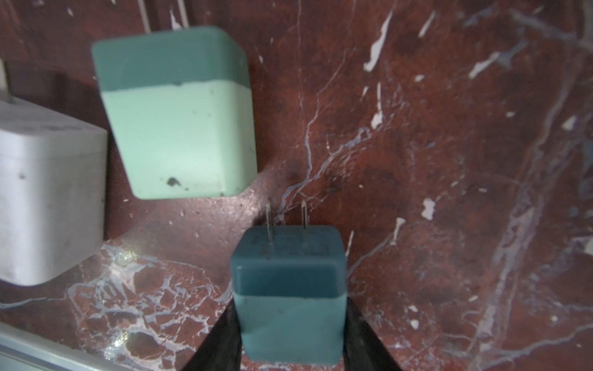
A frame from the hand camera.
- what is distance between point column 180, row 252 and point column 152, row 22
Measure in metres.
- distance from point column 180, row 252 to point column 152, row 22 is roughly 0.093m
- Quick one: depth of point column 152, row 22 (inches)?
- From the viewpoint of this photo, point column 152, row 22 is 3.1in away.
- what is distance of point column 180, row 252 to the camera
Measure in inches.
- Looking through the camera, point column 180, row 252 is about 4.1in away.
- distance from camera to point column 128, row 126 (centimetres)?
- Looking through the camera, point column 128, row 126 is about 6.3cm away.
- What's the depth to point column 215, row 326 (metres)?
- In this image, the depth of point column 215, row 326 is roughly 0.074m.
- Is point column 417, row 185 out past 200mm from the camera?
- No
